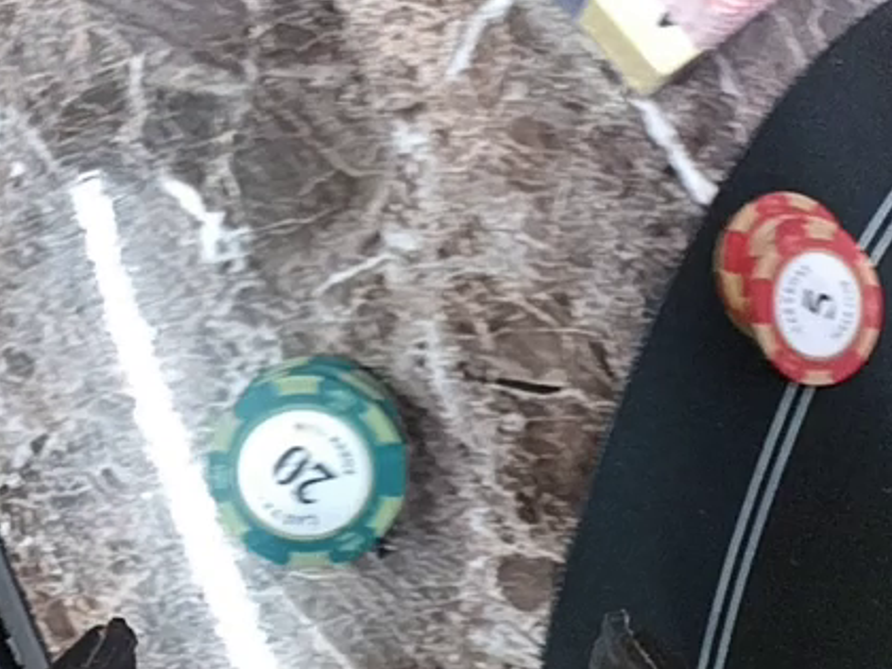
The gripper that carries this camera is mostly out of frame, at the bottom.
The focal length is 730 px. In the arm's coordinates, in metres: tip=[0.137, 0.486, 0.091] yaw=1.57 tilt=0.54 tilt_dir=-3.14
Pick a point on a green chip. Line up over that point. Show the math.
Green chip: pixel (306, 478)
Where the gripper would land: (369, 541)
Error right in the picture ≈ -0.013 m
Error up in the picture ≈ 0.020 m
Picture right, in the arm's axes = (cos(yaw), sin(yaw)) = (cos(1.57), sin(1.57)) = (0.001, 1.000)
Picture up, in the arm's axes = (-sin(yaw), cos(yaw)) = (-1.000, 0.001)
Move = error right × picture right + error up × picture up = -0.013 × (0.001, 1.000) + 0.020 × (-1.000, 0.001) = (-0.020, -0.013) m
Goal = tip + move = (0.137, 0.486) + (-0.020, -0.013) = (0.117, 0.473) m
Length of the move = √((-0.020)² + (-0.013)²) = 0.024 m
Lined up before the move (within 0.02 m)? 0.024 ≥ 0.02, so no
